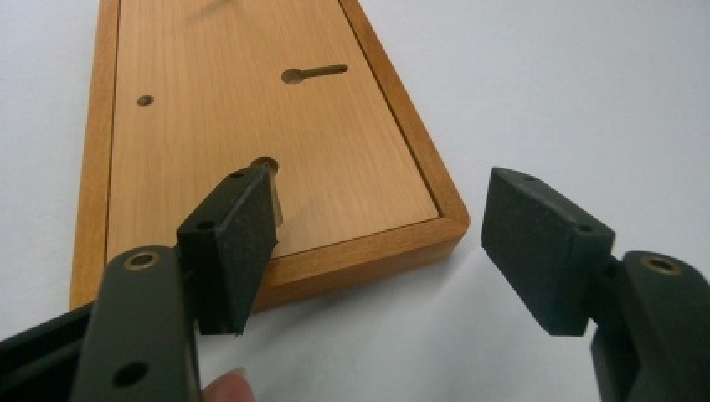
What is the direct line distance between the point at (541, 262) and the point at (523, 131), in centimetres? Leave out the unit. 10.5
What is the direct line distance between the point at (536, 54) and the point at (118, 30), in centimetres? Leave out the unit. 20.9
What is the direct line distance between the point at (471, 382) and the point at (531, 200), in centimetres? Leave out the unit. 6.3
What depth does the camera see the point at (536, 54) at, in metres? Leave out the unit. 0.198
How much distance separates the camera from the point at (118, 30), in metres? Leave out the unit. 0.161
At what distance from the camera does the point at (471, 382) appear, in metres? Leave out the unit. 0.112
